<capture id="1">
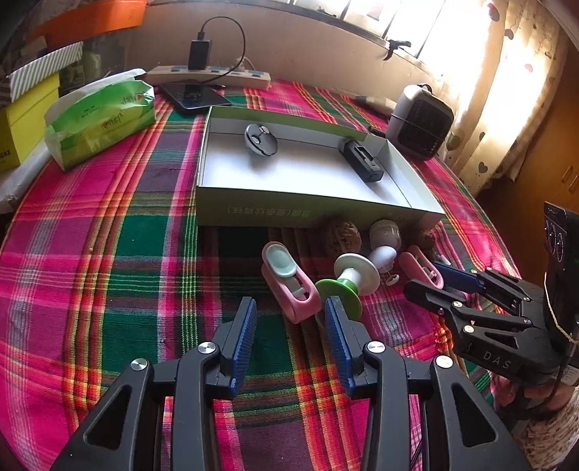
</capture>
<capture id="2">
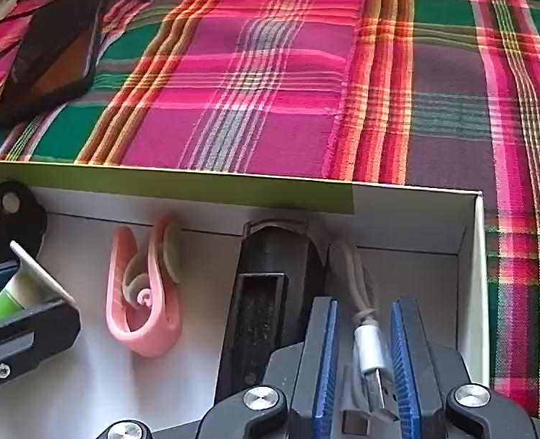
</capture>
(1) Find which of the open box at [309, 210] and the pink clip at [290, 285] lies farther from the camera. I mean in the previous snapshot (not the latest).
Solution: open box
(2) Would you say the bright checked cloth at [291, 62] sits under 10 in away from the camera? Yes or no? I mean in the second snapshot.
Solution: Yes
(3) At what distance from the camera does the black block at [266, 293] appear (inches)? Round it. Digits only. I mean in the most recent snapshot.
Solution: 5
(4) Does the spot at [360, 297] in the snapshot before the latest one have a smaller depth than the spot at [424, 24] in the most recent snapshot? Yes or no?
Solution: Yes
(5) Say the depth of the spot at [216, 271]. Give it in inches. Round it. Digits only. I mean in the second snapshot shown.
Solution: 6
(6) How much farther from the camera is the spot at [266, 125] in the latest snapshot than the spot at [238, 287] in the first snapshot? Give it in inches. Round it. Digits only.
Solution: 2
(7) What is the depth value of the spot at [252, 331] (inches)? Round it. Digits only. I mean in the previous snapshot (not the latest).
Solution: 4
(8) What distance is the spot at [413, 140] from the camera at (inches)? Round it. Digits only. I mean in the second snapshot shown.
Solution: 7
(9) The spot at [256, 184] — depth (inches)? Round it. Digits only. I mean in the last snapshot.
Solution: 5
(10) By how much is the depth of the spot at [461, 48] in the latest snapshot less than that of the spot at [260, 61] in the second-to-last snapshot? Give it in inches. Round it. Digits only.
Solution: 11
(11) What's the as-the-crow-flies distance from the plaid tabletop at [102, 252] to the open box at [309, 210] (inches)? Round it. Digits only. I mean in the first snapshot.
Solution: 6
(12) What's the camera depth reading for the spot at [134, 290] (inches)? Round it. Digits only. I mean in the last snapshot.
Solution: 6
